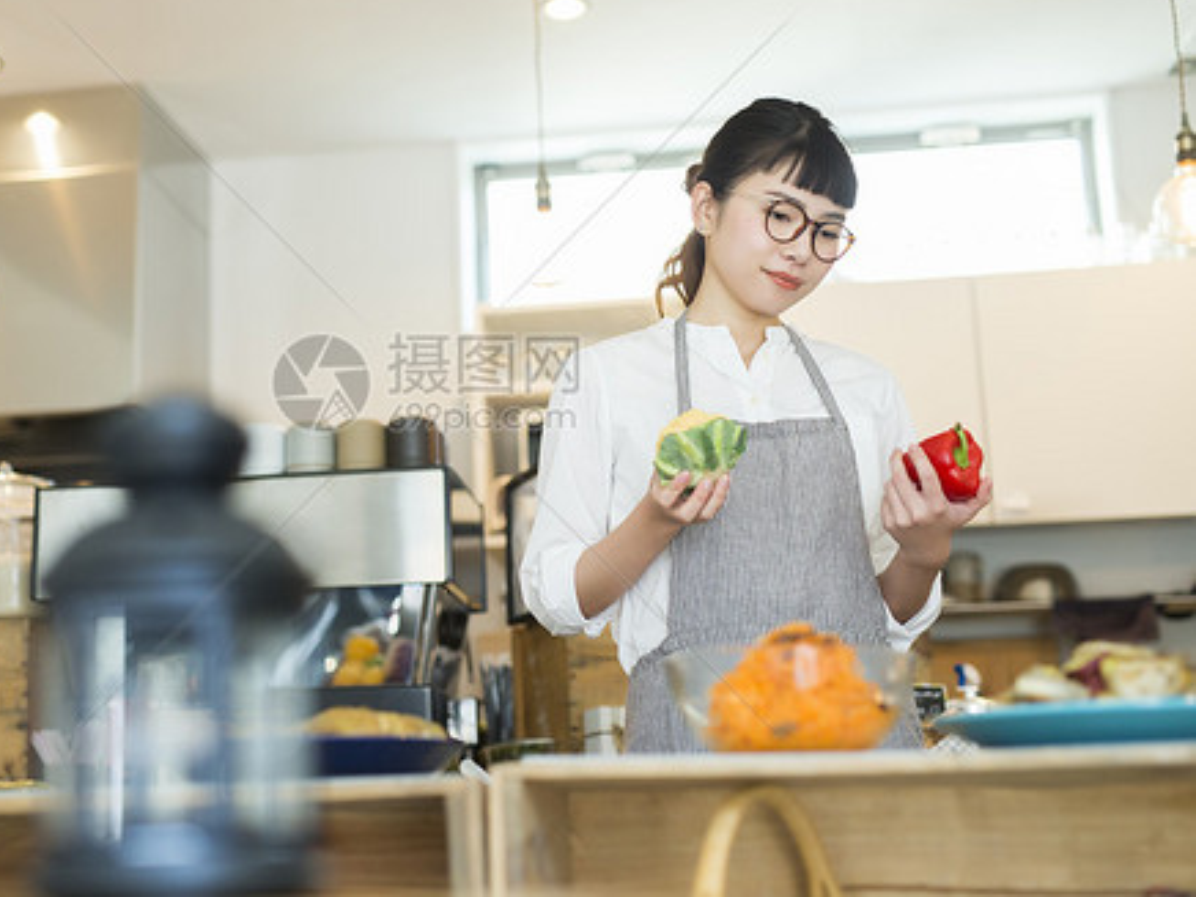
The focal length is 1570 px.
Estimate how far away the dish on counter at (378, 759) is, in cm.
80.1
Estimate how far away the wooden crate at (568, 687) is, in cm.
240.6
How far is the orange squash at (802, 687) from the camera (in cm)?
78.6
